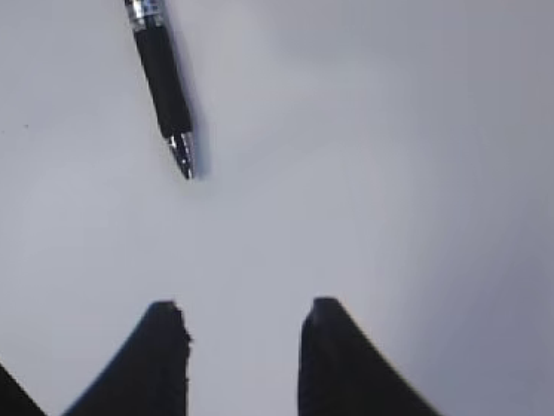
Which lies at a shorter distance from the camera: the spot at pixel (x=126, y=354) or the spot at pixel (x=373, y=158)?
spot at pixel (x=126, y=354)

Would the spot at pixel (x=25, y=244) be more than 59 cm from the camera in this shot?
no

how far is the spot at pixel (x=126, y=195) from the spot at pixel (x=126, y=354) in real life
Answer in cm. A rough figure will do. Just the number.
18

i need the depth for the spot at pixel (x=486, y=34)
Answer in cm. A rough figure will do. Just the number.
24

